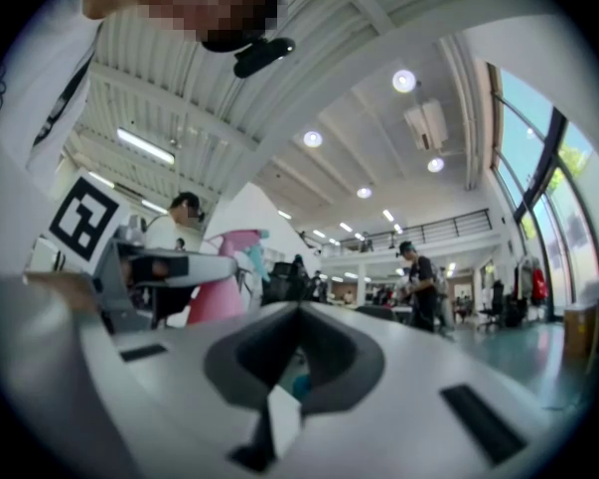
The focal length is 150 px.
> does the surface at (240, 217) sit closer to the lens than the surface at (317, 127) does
Yes
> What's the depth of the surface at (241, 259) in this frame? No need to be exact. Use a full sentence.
The depth of the surface at (241, 259) is 3.6 metres.
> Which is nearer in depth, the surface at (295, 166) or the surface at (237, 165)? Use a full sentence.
In this photo, of the surface at (295, 166) and the surface at (237, 165), the one closer to the camera is the surface at (237, 165).
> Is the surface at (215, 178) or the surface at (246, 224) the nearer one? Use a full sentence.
Between the surface at (215, 178) and the surface at (246, 224), the one more in the foreground is the surface at (215, 178).
